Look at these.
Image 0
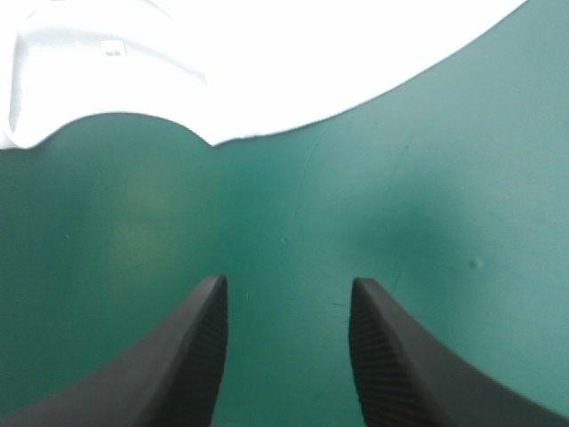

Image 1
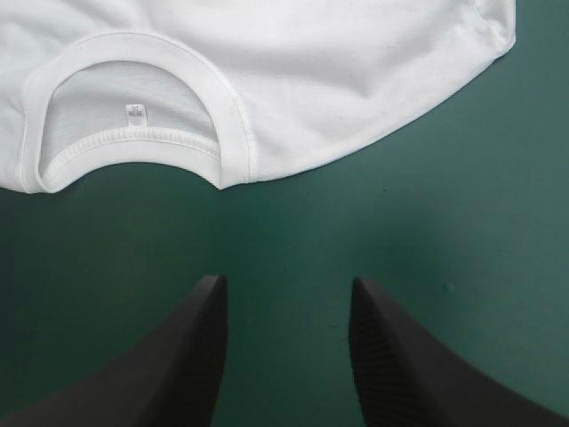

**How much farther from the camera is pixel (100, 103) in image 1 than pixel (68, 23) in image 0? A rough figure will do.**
5 centimetres

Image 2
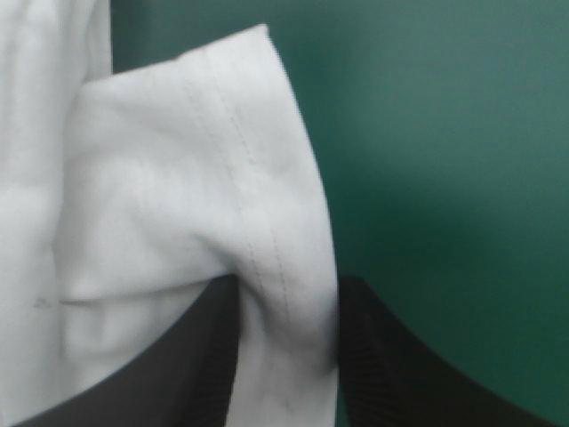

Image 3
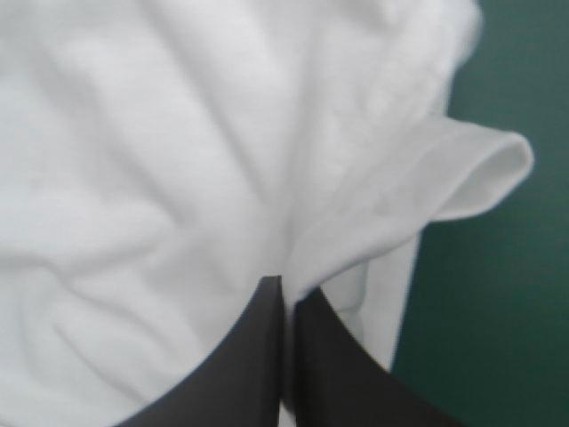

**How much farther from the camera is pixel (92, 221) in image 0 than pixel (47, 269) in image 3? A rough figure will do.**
8 centimetres

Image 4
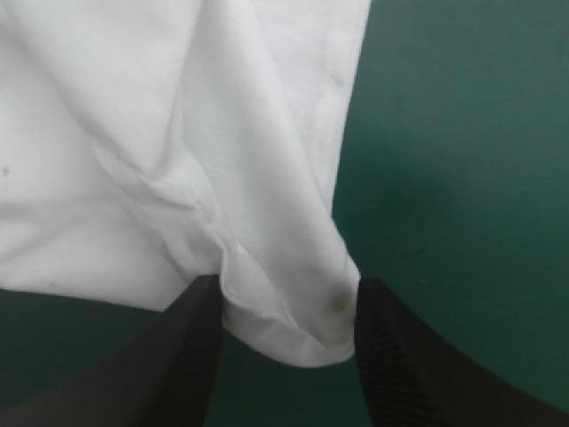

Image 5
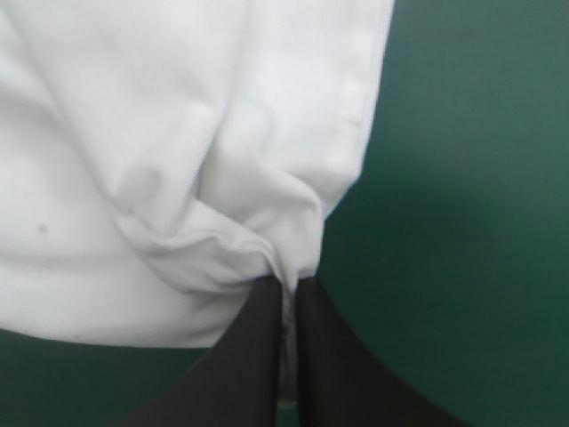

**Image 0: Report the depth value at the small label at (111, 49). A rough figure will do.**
28 centimetres

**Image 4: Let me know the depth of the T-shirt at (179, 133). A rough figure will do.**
12 centimetres

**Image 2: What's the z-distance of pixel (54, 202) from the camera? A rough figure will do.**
9 centimetres

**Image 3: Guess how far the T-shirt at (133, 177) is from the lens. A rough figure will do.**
19 centimetres

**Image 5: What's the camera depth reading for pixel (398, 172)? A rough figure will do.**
13 centimetres

